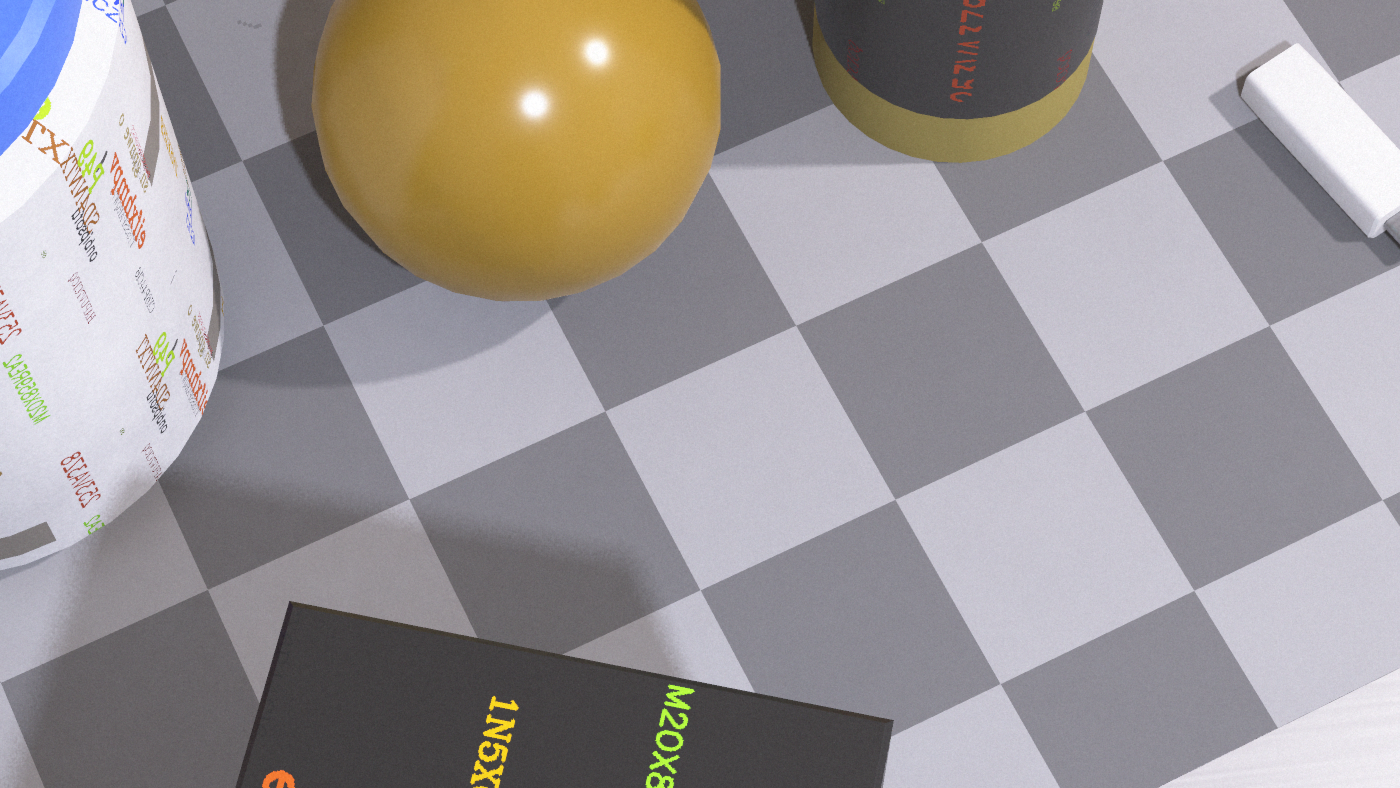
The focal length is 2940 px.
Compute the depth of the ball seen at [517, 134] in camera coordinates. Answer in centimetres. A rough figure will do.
45
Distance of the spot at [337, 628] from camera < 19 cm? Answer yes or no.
No
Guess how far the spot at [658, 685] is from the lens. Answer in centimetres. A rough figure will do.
32
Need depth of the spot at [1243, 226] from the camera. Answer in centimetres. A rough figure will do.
51
